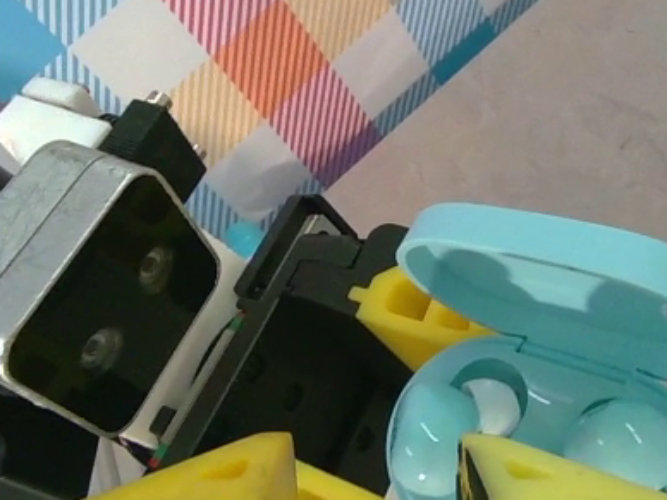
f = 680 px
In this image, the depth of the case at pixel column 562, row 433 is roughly 12 centimeters.
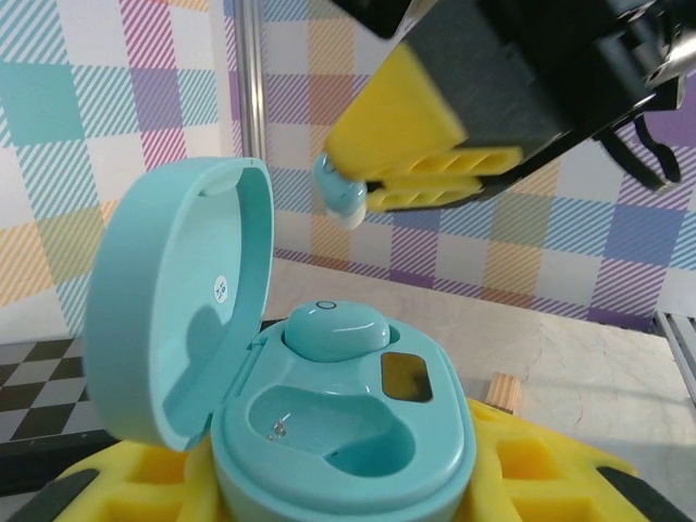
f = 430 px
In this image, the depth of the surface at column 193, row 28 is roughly 69 centimeters.
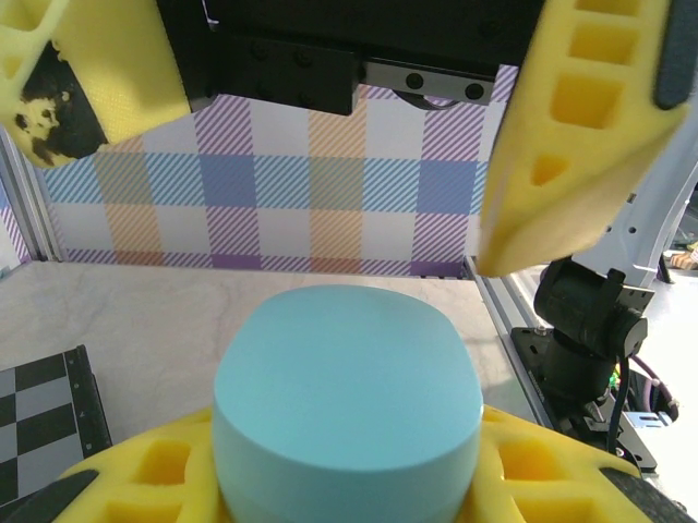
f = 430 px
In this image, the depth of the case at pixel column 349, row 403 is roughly 5 centimeters.
